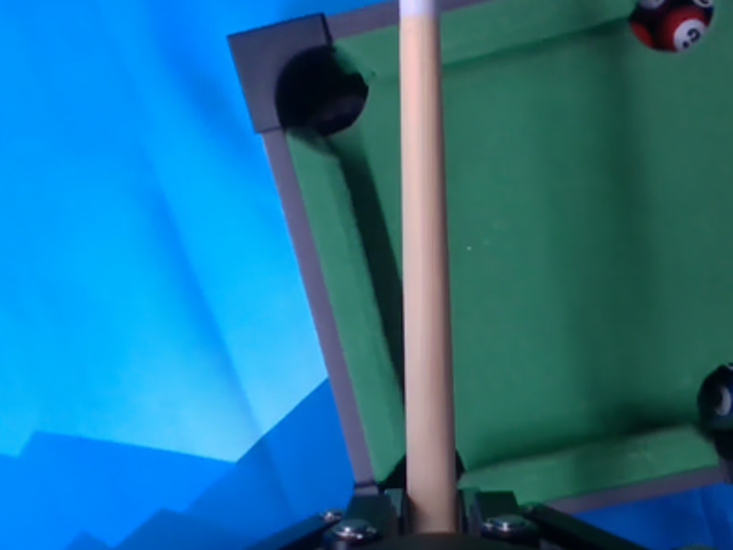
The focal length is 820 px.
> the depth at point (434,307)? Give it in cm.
17.3
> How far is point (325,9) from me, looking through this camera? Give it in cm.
39.0
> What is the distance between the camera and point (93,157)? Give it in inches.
16.4
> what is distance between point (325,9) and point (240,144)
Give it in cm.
7.6
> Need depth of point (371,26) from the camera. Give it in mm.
323
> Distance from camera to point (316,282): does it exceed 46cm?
No
